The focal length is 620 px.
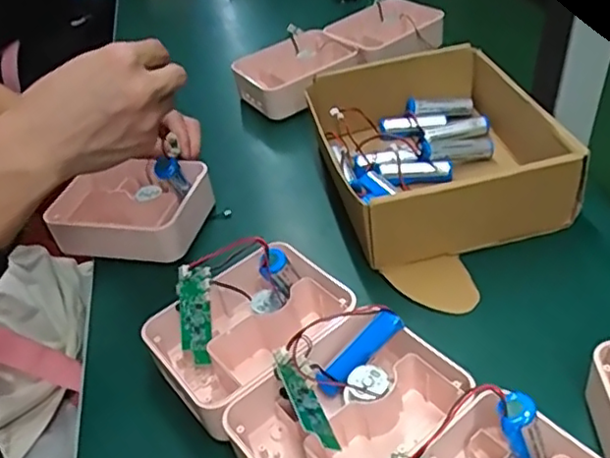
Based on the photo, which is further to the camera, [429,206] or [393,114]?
[393,114]

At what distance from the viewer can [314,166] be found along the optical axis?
0.664 m

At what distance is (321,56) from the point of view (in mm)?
717

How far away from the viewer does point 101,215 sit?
1.818ft

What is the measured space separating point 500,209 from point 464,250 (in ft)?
0.141

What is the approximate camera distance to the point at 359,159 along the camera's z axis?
582 millimetres

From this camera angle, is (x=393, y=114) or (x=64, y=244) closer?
(x=64, y=244)

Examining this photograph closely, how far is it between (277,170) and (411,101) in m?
0.154

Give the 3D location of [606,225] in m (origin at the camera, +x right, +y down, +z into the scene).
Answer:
(0.246, -0.003, 0.505)

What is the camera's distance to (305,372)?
379 millimetres

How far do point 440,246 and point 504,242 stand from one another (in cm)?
5.4

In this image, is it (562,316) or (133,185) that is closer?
(562,316)

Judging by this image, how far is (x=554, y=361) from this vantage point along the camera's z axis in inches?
16.96

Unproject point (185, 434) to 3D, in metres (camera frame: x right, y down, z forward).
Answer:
(-0.078, 0.134, 0.404)

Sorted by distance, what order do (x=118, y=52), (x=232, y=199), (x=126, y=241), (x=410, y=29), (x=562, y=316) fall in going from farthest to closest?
(x=410, y=29)
(x=232, y=199)
(x=126, y=241)
(x=562, y=316)
(x=118, y=52)

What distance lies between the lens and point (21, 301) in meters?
0.665

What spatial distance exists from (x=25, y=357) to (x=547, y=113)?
538 millimetres

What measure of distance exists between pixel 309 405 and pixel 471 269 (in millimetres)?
193

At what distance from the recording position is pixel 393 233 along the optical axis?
1.545 feet

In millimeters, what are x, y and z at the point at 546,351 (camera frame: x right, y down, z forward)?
(170, 86, 436)

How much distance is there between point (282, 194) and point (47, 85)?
272mm

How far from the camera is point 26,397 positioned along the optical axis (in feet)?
2.041

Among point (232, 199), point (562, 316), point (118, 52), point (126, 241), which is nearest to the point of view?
point (118, 52)
